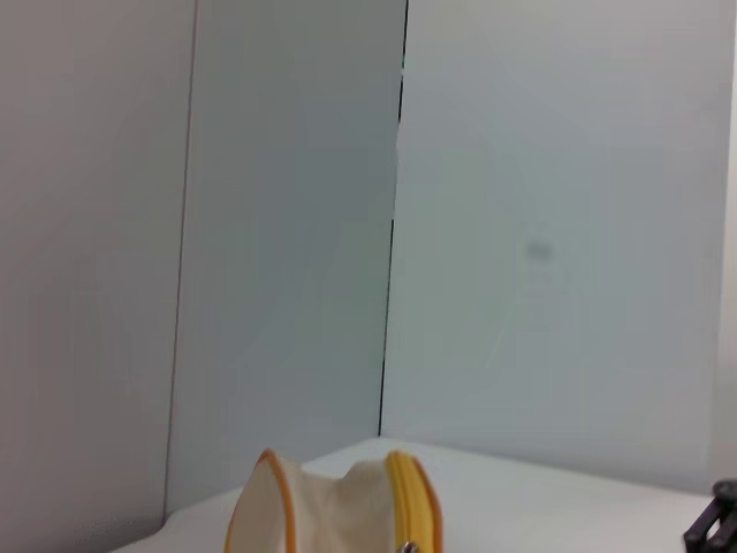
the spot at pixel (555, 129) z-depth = 34.2 inches
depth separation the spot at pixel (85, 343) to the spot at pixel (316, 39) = 9.9 inches
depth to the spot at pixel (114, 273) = 21.2 inches
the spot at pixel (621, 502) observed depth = 28.3 inches
